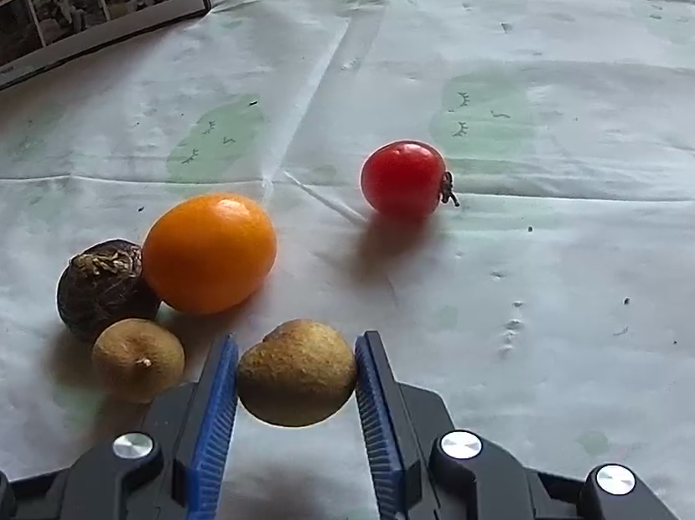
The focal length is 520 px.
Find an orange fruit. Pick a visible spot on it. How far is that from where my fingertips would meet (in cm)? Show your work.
Where the fingertips would meet: pixel (300, 358), depth ≈ 12.9 cm
Orange fruit: pixel (210, 251), depth ≈ 15.4 cm
Forward = object depth - fingertip depth = 15.4 - 12.9 = 2.5 cm
Right of the fingertips ≈ -2.7 cm
Down from the fingertips ≈ -2.6 cm
Straight-line distance = √(forward² + right² + down²) = √(2.5² + (-2.7)² + (-2.6)²) = 4.5 cm
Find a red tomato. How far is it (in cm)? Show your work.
Pixel: (406, 180)
Edge pixels: (367, 198), (445, 165)
Apparent size = √((445 - 367)² + (198 - 165)²) = 85 px
Actual size ≈ 2.9 cm
Distance = focal length · actual size / apparent size = 520 · 2.9 / 85 = 17.7 cm
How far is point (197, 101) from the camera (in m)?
0.277
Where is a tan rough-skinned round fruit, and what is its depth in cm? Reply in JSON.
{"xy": [298, 376], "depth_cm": 10.7}
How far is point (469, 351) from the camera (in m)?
0.138
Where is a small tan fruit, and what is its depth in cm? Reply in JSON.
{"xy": [135, 357], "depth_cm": 14.1}
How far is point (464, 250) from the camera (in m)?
0.163
